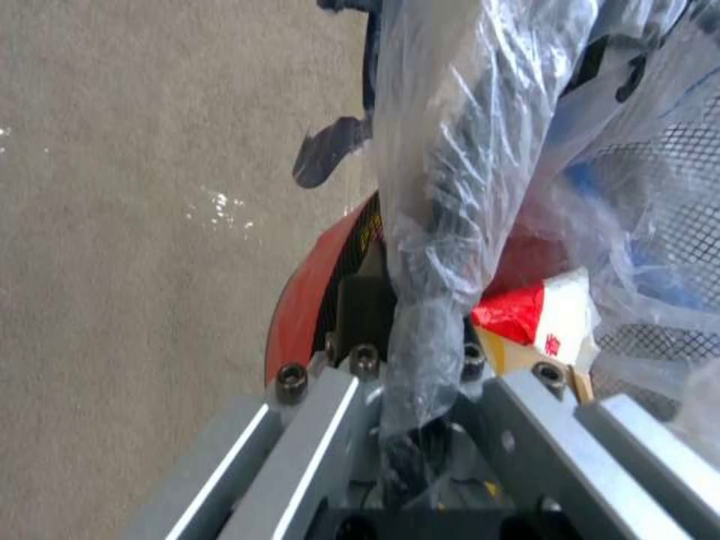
Question: From where this photo was taken, how far away is the point at (454,372)? Give it in centimeters.
Answer: 8.6 centimetres

Question: how much further back is the point at (217,254) compared to the point at (32,427)
Give it in centimeters.
Answer: 15.6 centimetres

Question: How far does the point at (412,442) lie from the point of view of this shot? Give it in centimeters.
Answer: 8.7 centimetres

Question: Which of the point at (224,210) and the point at (454,188) is the camera farther from?
Answer: The point at (224,210)

Question: Let me know the depth of the point at (270,62). Give it in centimeters.
Answer: 61.9 centimetres

Question: dist the point at (32,427) to the point at (454,372)? Give it in centimeters.
Answer: 43.1 centimetres

Question: Length of the straight line joining the point at (270,62) and the point at (217,254)? Give it in centimeters.
Answer: 27.9 centimetres

